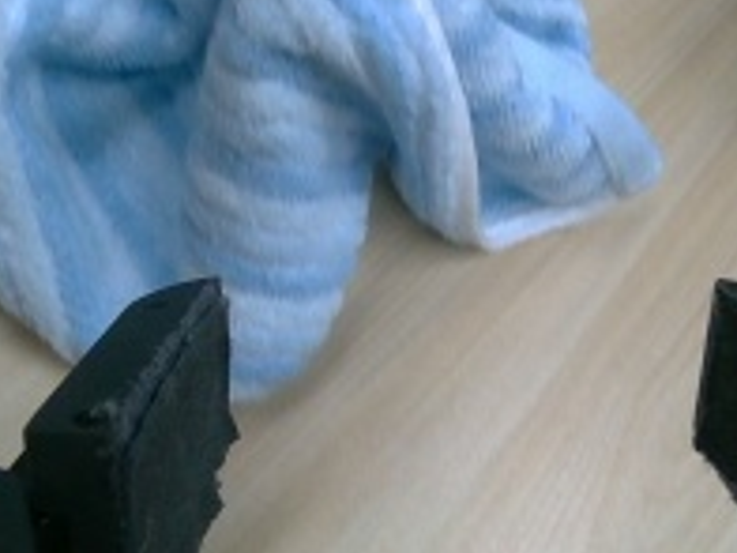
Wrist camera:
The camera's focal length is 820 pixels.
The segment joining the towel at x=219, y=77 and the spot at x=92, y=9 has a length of 33 mm.
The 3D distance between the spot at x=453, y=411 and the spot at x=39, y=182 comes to 98 mm.
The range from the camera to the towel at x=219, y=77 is 130 mm.
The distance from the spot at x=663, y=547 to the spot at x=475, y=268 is 79 mm.
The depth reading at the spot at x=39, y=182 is 147 mm.
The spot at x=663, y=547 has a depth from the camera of 187 mm.
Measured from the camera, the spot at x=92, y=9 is 145 mm away.
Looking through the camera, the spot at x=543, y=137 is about 171 mm away.
